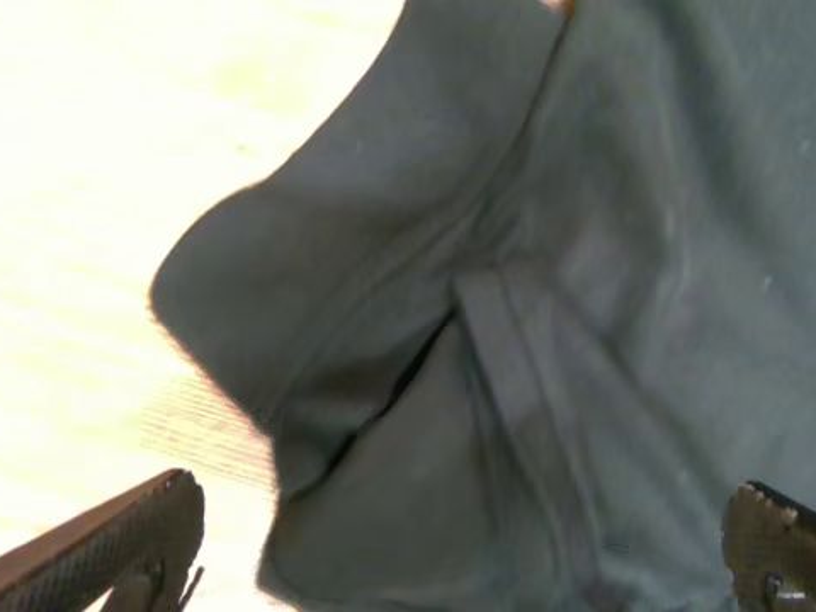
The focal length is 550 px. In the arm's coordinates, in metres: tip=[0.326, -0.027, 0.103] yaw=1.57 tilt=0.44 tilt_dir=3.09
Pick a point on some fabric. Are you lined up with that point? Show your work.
Fabric: at (604, 286)
Going straight down, the gripper lands at: (459, 391)
Error right in the image: about 0.053 m
Error up in the image: about 0.040 m
Image right, in the arm's axes = (cos(yaw), sin(yaw)) = (cos(1.57), sin(1.57)) = (0.001, 1.000)
Image up, in the arm's axes = (-sin(yaw), cos(yaw)) = (-1.000, 0.001)
Move = error right * image right + error up * image up = 0.053 * (0.001, 1.000) + 0.040 * (-1.000, 0.001) = (-0.040, 0.053) m
New position = tip + move = (0.326, -0.027) + (-0.040, 0.053) = (0.286, 0.026) m
Length of the move = sqrt((-0.040)^2 + 0.053^2) = 0.066 m
Lined up (within 0.02 m)? 0.066 >= 0.02, so no
